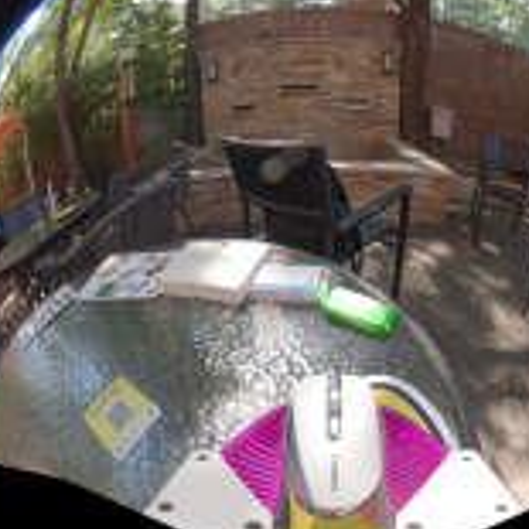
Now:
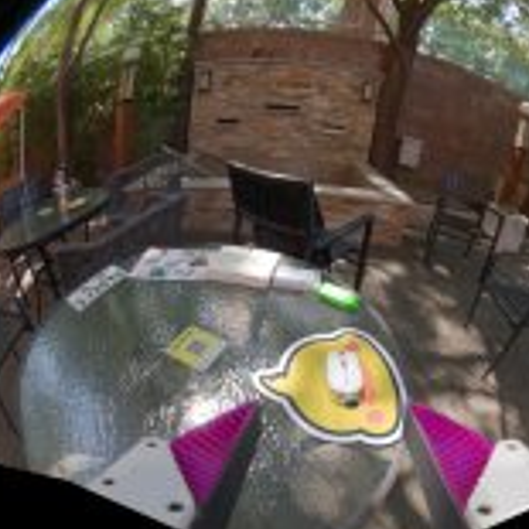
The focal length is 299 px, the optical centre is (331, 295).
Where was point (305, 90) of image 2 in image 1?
[320, 67]
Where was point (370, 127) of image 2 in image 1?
[396, 99]
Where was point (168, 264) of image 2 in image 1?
[123, 276]
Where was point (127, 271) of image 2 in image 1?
[77, 290]
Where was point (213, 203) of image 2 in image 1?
[231, 192]
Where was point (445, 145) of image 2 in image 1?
[477, 113]
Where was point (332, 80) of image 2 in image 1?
[348, 54]
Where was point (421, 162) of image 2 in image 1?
[454, 132]
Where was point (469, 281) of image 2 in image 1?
[522, 259]
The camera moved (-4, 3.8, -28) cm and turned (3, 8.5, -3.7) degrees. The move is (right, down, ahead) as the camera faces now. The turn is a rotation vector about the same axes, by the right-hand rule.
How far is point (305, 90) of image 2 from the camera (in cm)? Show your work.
In image 1: (320, 67)
Lens distortion: too large to triangulate
Depth ≈ 331.9 cm
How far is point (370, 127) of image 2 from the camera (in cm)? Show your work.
In image 1: (396, 99)
Lens distortion: too large to triangulate
Depth ≈ 374.8 cm
